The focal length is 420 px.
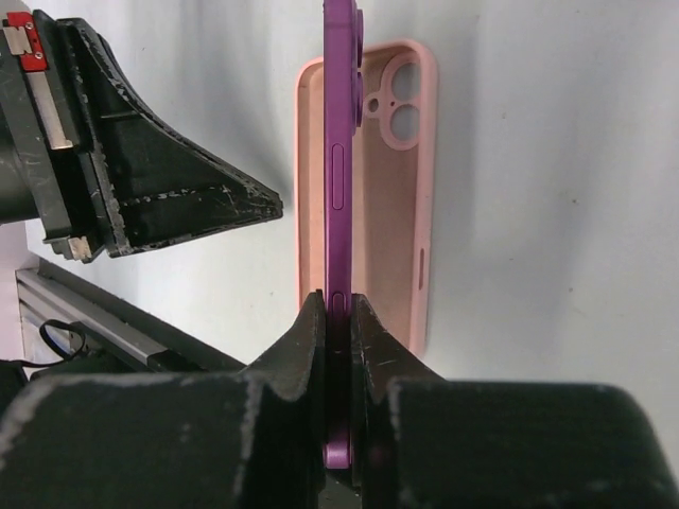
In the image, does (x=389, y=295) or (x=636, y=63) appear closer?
(x=636, y=63)

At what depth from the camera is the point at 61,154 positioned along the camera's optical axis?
17.0 cm

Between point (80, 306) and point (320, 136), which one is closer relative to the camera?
point (320, 136)

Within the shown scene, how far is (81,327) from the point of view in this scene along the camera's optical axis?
44.7cm

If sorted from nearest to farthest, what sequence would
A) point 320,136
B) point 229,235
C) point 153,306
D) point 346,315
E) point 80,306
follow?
1. point 346,315
2. point 320,136
3. point 229,235
4. point 153,306
5. point 80,306

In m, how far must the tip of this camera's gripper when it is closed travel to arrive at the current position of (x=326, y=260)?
0.037

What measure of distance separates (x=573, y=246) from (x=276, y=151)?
0.535 ft

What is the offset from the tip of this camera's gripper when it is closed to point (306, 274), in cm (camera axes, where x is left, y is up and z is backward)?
(2.0, 0.7, -8.8)

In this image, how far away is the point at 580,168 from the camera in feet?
0.486

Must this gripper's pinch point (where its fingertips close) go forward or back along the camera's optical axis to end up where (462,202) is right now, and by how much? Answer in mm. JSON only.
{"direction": "forward", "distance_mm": 28}

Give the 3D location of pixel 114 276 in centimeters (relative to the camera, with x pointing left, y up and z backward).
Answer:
(22.2, -1.8, -39.8)

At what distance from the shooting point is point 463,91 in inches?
6.72

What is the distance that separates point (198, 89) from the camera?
27.8 centimetres

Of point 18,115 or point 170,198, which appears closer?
point 18,115

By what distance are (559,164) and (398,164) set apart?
6.8cm

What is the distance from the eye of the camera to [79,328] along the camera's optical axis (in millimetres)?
447

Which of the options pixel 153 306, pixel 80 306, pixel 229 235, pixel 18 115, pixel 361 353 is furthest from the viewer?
pixel 80 306

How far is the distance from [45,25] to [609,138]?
213 mm

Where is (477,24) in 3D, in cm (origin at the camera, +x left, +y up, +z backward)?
(-5.3, 9.3, -16.4)

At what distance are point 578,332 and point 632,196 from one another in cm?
5.2

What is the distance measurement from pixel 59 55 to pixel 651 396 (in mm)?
258

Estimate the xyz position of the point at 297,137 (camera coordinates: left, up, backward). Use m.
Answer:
(0.025, 0.064, -0.220)

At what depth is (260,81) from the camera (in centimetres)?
24.2

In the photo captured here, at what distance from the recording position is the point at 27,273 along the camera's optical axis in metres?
0.582

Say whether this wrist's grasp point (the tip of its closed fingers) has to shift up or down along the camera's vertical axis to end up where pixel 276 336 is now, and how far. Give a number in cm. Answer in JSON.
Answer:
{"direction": "down", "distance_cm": 3.3}

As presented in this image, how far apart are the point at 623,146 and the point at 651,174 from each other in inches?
0.51

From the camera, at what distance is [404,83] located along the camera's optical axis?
18.6 cm
